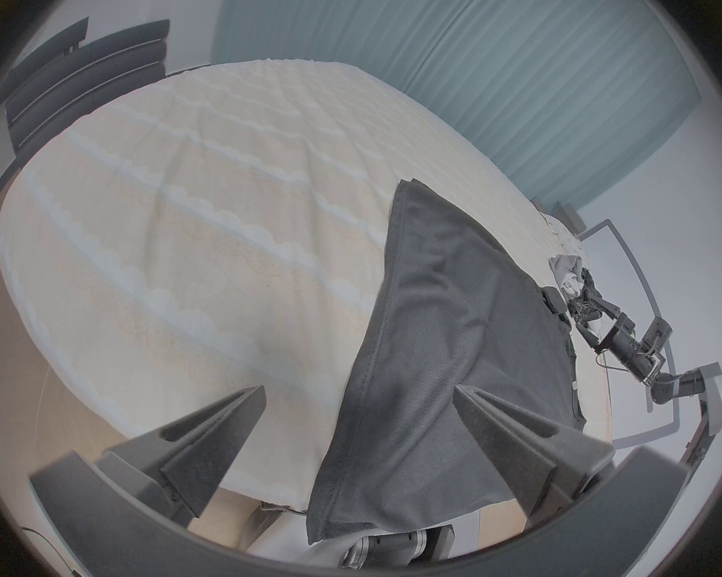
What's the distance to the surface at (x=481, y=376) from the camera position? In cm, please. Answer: 17.8cm
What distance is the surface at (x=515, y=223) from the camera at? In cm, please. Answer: 54.6cm
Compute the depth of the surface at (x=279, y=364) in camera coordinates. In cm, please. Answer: 11.6cm
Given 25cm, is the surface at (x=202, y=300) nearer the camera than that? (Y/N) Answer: Y
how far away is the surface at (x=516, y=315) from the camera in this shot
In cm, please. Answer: 27.3cm
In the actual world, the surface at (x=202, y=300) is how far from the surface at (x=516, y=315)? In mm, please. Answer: 379mm
